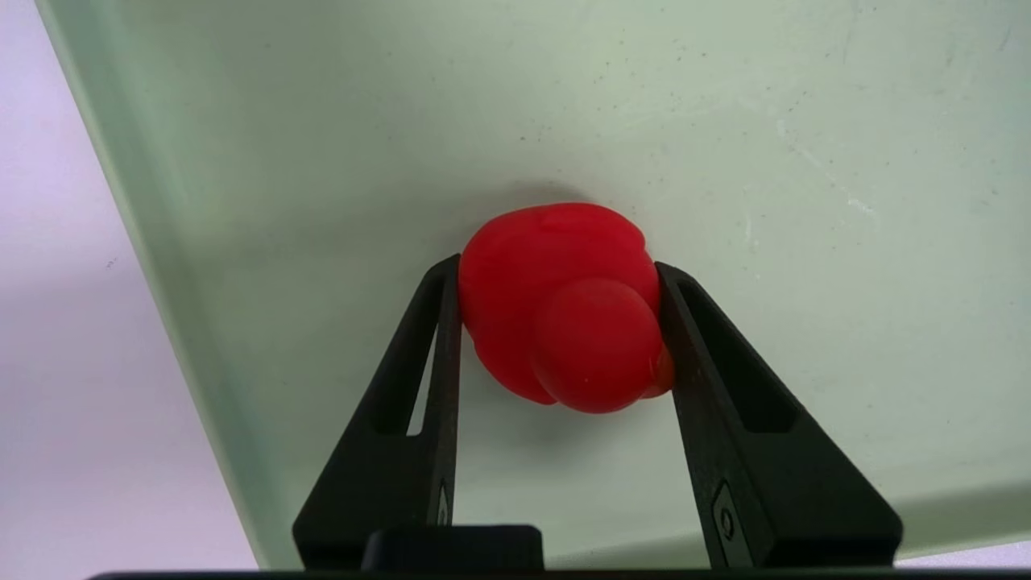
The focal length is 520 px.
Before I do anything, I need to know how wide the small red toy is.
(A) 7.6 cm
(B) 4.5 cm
(B)
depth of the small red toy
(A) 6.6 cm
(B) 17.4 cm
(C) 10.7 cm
(C)
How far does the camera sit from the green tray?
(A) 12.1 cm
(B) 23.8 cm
(A)
